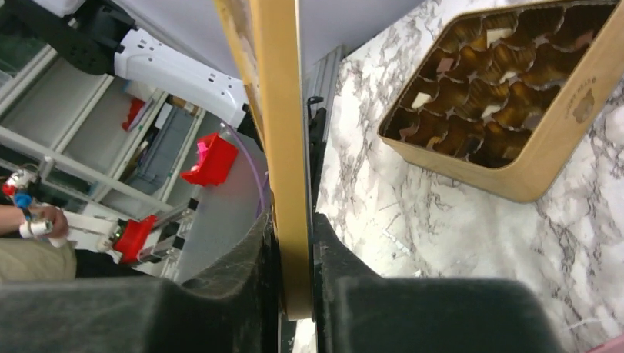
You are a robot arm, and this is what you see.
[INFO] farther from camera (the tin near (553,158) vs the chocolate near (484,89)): The chocolate.
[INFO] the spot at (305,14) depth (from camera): 706 millimeters.
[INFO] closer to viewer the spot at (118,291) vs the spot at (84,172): The spot at (118,291).
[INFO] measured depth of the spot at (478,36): 377 millimeters.
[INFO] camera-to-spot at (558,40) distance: 302 millimeters.
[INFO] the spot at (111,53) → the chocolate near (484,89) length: 473 millimeters.
